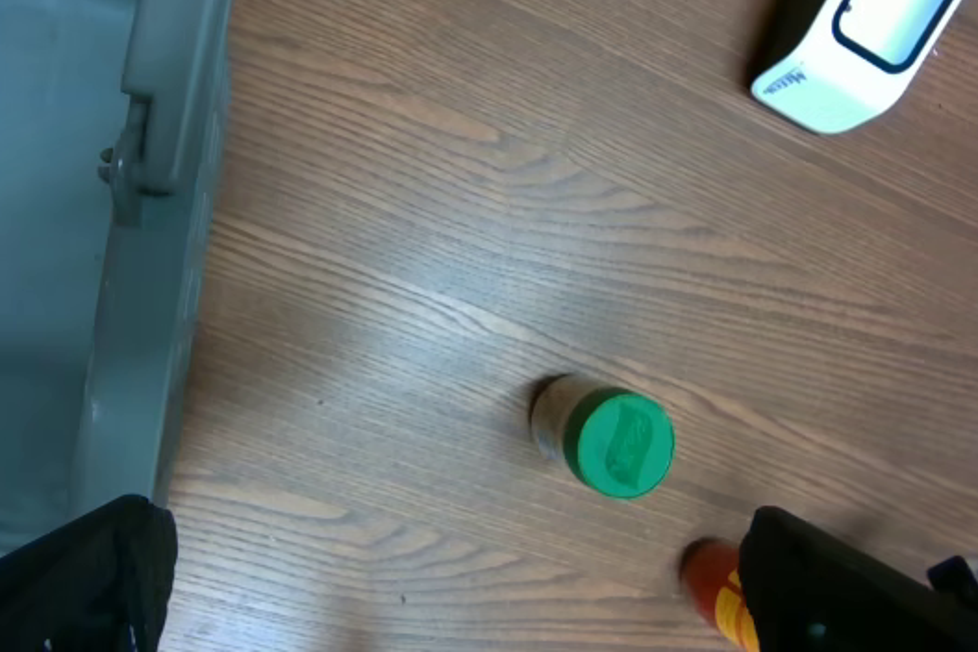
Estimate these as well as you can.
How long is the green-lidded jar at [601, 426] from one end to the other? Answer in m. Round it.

about 0.10 meters

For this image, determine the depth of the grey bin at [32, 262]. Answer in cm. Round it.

about 36 centimeters

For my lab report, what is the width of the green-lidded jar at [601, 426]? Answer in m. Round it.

about 0.06 meters

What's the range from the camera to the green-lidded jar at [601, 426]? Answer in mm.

about 360 millimeters

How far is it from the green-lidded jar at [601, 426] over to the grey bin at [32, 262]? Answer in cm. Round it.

about 36 centimeters

